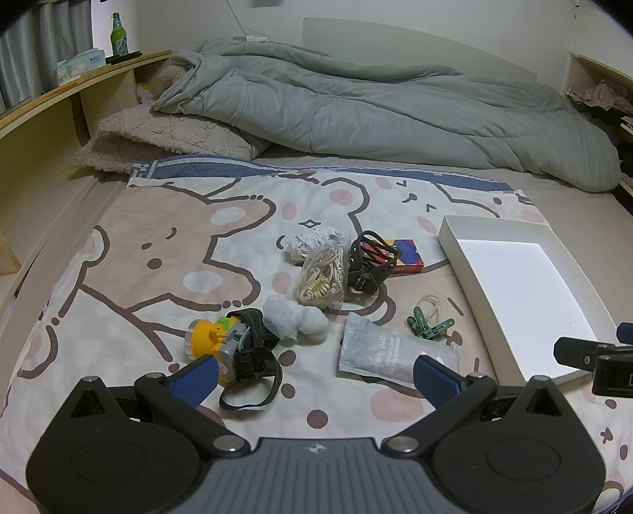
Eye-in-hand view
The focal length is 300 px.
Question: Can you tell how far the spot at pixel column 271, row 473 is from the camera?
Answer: The spot at pixel column 271, row 473 sits 51 millimeters from the camera.

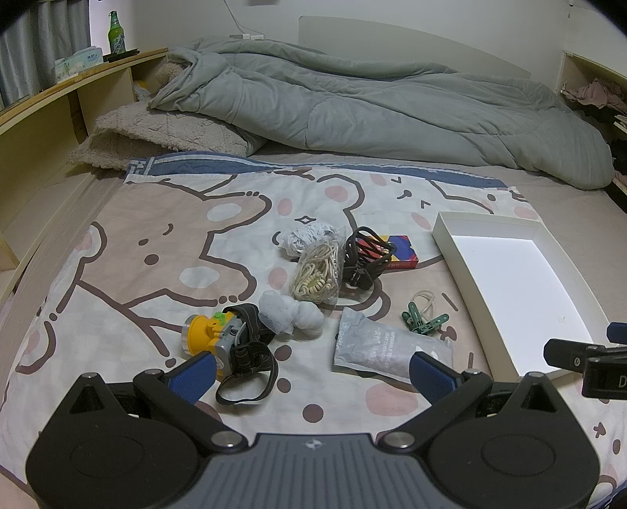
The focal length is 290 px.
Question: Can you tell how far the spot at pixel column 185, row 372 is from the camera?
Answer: The spot at pixel column 185, row 372 sits 107 millimeters from the camera.

